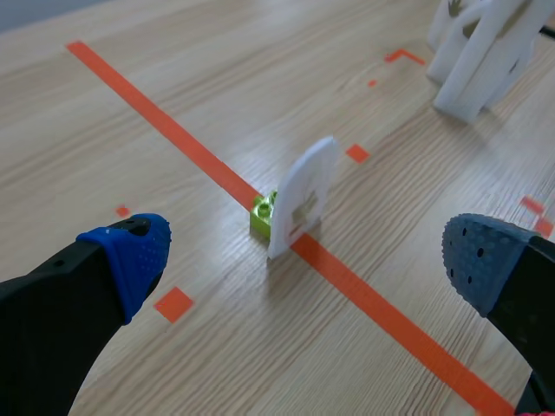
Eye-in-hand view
Distance, the green block @ column 263, row 214 to the surface at column 95, row 60? Write NOT_FOUND for anything that's not in the picture.
Answer: 27.7 centimeters
The surface at column 181, row 207 to the surface at column 336, row 313, how far?
Answer: 14.9 centimeters
